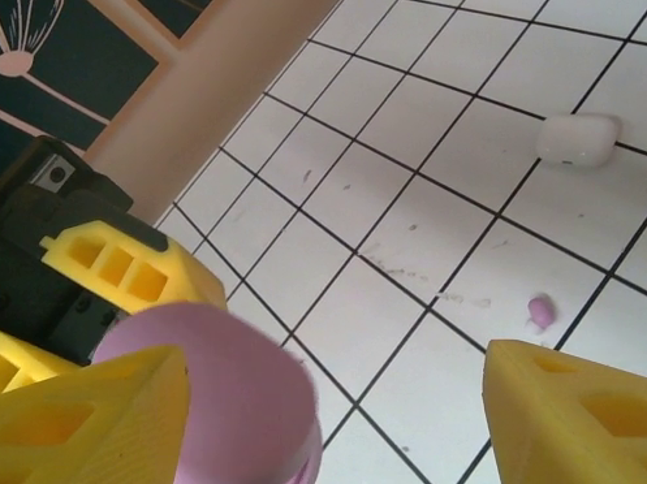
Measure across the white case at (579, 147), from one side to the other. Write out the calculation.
True size ≈ 4.6 cm
Opposite edges: (579, 113), (579, 167)
Size in the image = 167 - 113 = 54 px
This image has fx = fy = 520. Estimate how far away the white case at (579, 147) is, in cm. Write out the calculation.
Distance = focal length * true size / size in the image = 520 * 4.6 / 54 = 44.3 cm
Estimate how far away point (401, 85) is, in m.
0.590
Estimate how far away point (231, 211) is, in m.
0.640
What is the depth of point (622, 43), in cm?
46.1
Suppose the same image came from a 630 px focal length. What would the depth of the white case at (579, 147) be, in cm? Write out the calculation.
Distance = focal length * true size / size in the image = 630 * 4.6 / 54 = 53.7 cm
